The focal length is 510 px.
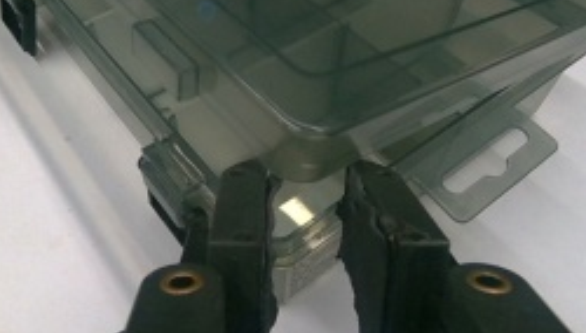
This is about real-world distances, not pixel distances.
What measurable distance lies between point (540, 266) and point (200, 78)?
4.56 inches

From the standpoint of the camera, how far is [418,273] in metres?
0.075

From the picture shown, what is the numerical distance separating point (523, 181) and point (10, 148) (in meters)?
0.179

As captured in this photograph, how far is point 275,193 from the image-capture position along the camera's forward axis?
97mm

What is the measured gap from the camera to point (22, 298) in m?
0.143

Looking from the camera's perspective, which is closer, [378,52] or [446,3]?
[378,52]

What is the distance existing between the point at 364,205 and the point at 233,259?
2.7 cm

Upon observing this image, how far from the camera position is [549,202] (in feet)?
0.566

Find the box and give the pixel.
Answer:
[296,3]

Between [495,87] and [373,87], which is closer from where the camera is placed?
[373,87]

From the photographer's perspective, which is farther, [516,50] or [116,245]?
[116,245]

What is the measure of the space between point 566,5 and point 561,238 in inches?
2.86

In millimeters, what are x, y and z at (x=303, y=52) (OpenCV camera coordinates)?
(2, -29, 130)

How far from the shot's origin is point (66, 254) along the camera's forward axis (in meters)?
0.152

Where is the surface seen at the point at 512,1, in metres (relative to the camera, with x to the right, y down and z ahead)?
(0.073, -0.056, 0.175)

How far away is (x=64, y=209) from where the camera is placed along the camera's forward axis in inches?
6.34

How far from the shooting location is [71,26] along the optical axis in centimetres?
16.5

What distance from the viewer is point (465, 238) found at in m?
0.163
